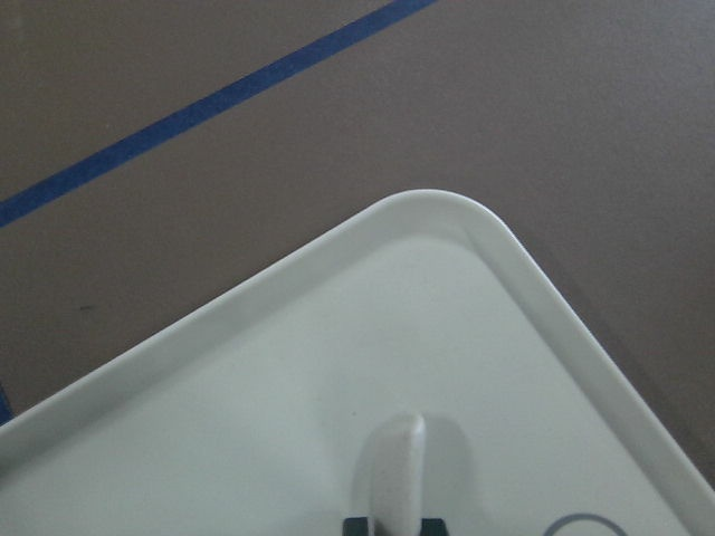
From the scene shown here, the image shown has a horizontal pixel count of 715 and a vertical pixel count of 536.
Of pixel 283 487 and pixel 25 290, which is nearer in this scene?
pixel 283 487

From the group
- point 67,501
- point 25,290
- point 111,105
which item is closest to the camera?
point 67,501

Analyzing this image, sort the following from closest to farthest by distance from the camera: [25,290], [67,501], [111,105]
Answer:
[67,501] < [25,290] < [111,105]

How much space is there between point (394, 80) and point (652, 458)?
0.170m

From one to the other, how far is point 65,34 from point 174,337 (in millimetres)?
147

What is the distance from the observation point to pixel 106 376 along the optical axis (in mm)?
175

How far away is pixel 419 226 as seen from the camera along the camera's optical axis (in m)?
0.197

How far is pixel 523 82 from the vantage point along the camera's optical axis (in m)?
0.218

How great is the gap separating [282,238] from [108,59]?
11.1cm

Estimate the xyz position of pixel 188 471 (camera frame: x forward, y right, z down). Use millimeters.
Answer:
(169, -55, 66)

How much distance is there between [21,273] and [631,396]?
22.2 centimetres

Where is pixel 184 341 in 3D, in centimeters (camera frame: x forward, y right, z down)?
(18.1, -6.0, 2.4)

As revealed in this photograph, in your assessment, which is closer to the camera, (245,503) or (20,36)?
(245,503)

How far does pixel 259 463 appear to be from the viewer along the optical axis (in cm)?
17.0

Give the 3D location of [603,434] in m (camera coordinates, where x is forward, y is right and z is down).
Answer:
(0.175, 0.083, 0.055)

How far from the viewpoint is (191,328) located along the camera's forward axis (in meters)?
0.181

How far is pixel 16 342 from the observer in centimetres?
18.3

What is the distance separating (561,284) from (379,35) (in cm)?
13.0

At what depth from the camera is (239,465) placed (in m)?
0.170

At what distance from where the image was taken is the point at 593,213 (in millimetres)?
200

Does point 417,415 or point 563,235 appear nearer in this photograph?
point 417,415

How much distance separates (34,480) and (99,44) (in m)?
0.174

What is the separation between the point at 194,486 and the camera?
168 millimetres
